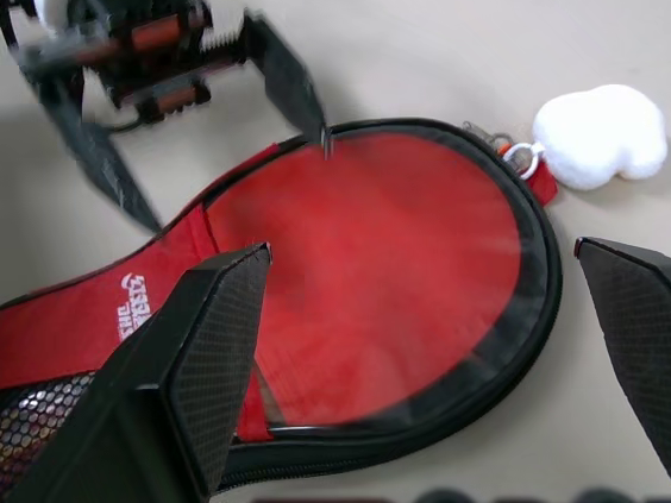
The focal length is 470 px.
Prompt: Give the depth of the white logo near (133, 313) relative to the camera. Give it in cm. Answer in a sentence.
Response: Looking through the camera, the white logo near (133, 313) is about 20.2cm away.

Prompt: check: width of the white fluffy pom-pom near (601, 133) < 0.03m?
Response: no

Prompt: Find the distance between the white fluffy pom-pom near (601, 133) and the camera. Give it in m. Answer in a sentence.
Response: The distance from the camera to the white fluffy pom-pom near (601, 133) is 0.243m.

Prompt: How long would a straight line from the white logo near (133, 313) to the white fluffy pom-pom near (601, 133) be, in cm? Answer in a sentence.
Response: The Euclidean distance from the white logo near (133, 313) to the white fluffy pom-pom near (601, 133) measures 24.2cm.

